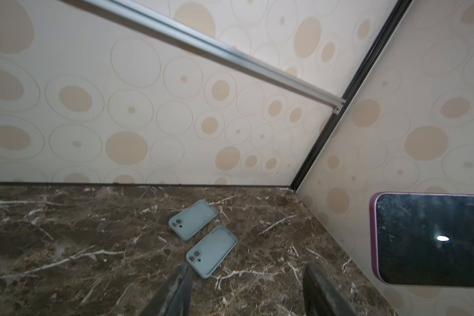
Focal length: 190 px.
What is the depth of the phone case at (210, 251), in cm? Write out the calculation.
Actual span ≈ 14.3 cm
Edges: (194, 268), (230, 232)
Span in pixels = √((230 - 194)² + (268 - 232)²) = 51 px
Depth = focal length × actual span / span in pixels = 190 × 14.3 / 51 = 53.3 cm
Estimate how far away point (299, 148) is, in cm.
89.3
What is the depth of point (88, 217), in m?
0.455
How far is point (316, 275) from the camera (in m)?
0.082
